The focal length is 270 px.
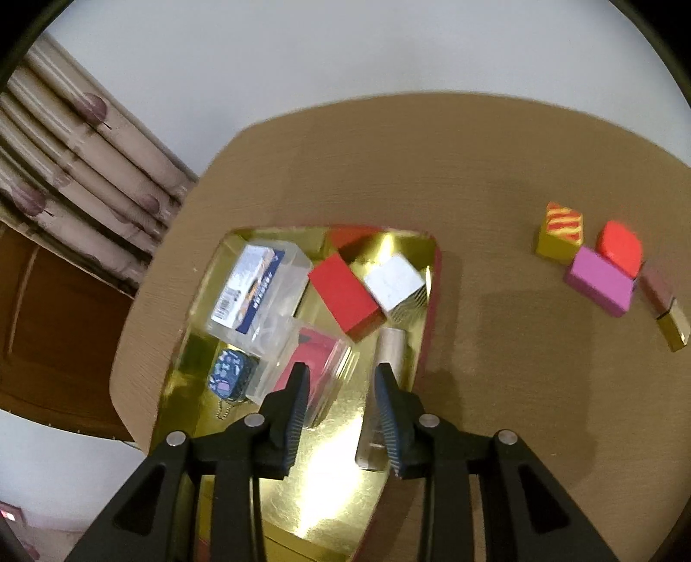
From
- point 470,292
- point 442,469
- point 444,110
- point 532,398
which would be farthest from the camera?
point 444,110

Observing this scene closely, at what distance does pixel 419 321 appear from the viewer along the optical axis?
0.185 metres

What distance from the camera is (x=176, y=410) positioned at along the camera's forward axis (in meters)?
0.187

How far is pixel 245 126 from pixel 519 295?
601mm

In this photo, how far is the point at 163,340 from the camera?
0.244 meters

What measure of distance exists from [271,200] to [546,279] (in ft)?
0.941

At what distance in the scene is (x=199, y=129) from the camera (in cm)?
49.8

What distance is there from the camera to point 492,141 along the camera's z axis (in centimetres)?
22.5

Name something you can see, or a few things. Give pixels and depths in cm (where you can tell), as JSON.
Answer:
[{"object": "brown-and-gold tube", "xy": [667, 303]}, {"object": "red block", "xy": [620, 249]}, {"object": "metallic tube", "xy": [391, 346]}, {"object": "blue keychain case", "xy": [231, 374]}, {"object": "labelled clear box", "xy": [255, 290]}, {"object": "yellow striped cube", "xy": [562, 234], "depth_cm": 13.7}]

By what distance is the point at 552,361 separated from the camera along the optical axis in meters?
0.133

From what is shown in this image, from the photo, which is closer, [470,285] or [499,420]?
[499,420]

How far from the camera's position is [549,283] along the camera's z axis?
152mm

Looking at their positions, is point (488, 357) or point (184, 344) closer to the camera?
point (488, 357)

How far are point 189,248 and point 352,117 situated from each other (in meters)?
0.286

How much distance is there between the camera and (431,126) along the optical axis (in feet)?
0.856

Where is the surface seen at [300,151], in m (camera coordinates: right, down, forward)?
(-0.058, -0.191, 0.318)

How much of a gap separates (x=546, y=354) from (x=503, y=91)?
0.391m

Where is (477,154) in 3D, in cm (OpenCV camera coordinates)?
(13.9, -14.5, 22.4)
